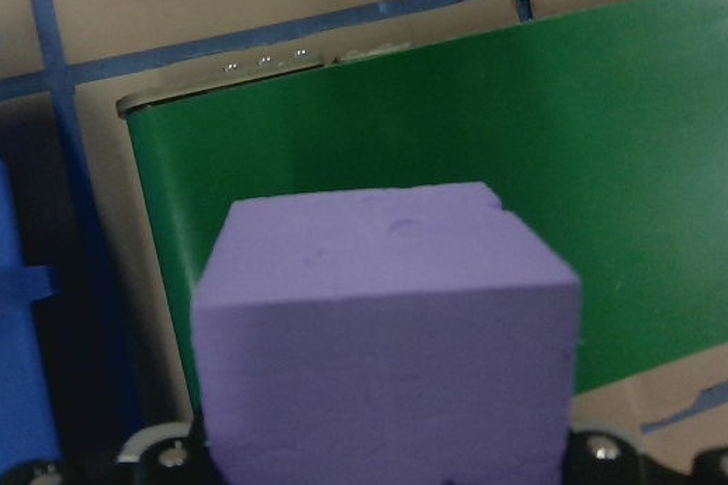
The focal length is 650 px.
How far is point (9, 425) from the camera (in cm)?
20.5
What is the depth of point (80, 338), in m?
0.29
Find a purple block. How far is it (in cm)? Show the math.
Location: (384, 333)
Endpoints: (193, 335), (576, 335)
Size in the image = 576 − 193 = 383 px
True size ≈ 5.9 cm
Distance = focal length × true size / size in the image = 650 × 5.9 / 383 = 10.0 cm
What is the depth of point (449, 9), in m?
0.34
